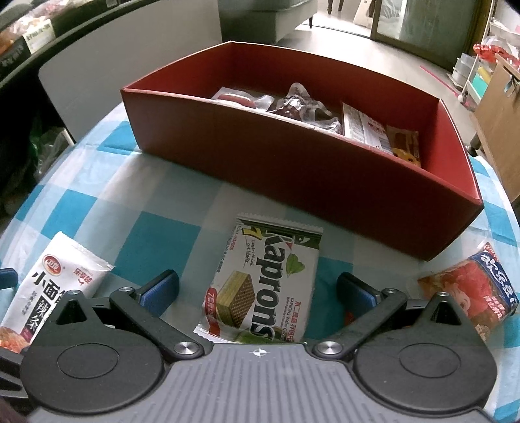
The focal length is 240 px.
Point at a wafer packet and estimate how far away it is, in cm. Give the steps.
Position in the image: (259, 295)
Opposite edges: (215, 274), (312, 293)
Apparent size = sqrt((312 - 215)^2 + (293 - 274)^2) = 99 px
Physical size ≈ 5.8 cm
Distance from the camera = focal length * physical size / apparent size = 240 * 5.8 / 99 = 14.1 cm
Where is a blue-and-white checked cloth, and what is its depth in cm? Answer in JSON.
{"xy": [150, 215], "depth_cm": 17.8}
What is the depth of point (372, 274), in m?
0.151
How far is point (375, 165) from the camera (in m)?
0.119
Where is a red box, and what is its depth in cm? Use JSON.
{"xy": [351, 184], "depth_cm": 13.7}
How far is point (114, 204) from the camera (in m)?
0.183
